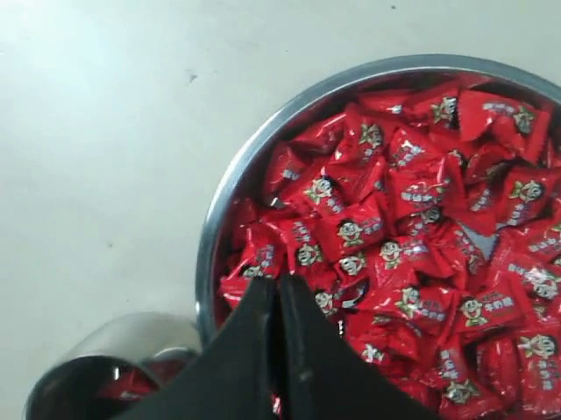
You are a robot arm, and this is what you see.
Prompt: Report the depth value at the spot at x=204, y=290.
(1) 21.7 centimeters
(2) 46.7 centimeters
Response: (1)

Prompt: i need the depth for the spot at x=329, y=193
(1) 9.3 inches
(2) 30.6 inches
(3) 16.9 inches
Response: (1)

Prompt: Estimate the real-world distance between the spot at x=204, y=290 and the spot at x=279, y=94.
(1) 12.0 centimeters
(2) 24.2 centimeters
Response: (1)

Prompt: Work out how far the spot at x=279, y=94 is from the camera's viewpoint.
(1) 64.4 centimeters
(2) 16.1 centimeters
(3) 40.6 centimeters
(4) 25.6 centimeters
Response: (4)

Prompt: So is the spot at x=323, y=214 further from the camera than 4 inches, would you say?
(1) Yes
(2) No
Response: (1)

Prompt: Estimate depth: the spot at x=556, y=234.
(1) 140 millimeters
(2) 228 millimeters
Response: (2)

